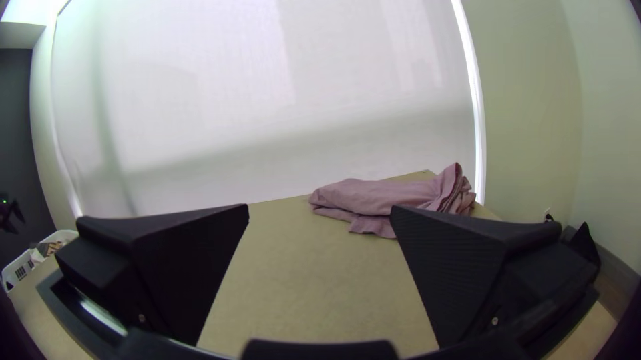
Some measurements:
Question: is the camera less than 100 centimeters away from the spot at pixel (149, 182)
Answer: yes

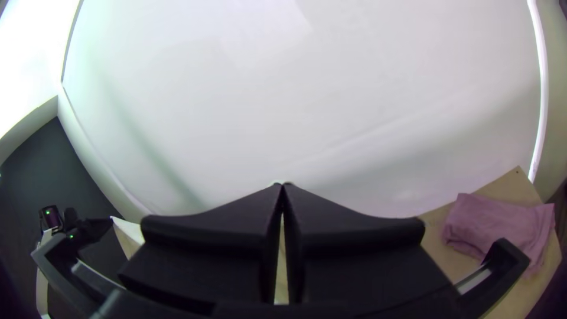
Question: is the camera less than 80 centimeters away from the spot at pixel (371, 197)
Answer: yes

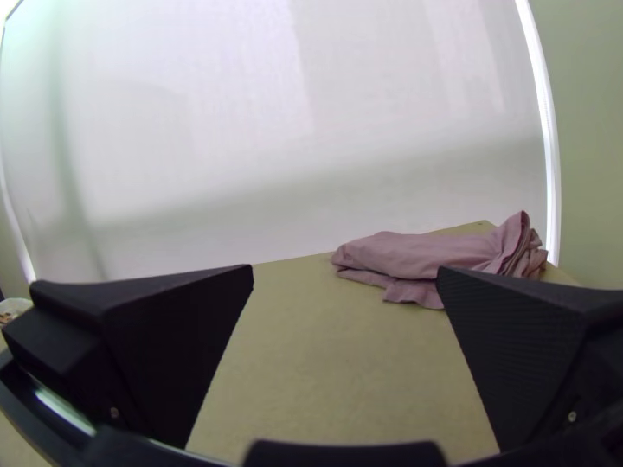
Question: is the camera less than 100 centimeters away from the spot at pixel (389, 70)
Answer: yes

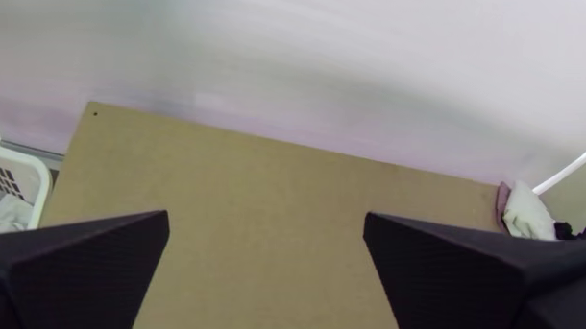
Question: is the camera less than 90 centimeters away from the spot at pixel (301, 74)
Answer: yes

